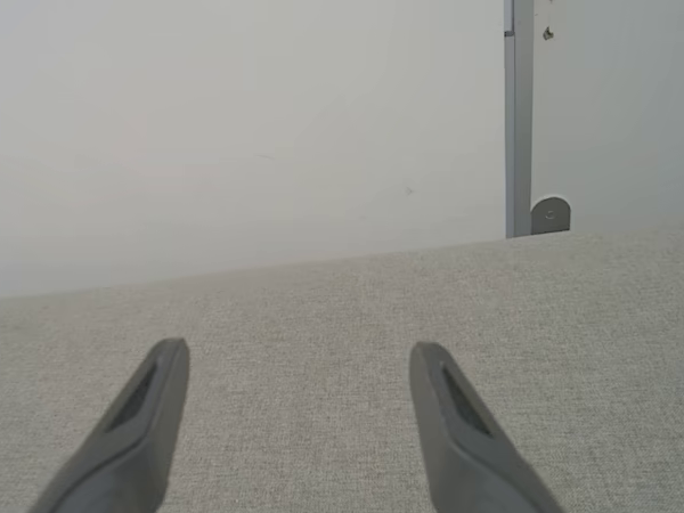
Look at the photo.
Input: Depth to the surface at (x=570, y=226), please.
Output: 28.3 inches.
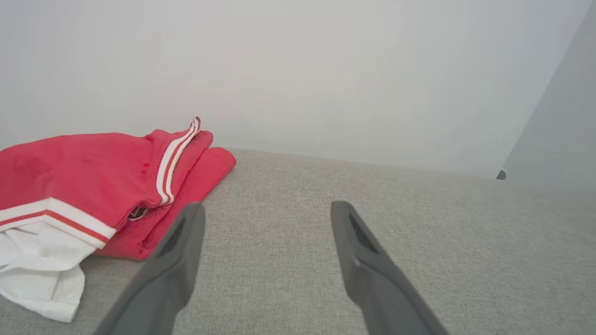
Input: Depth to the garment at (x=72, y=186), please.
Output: 8.8 inches.
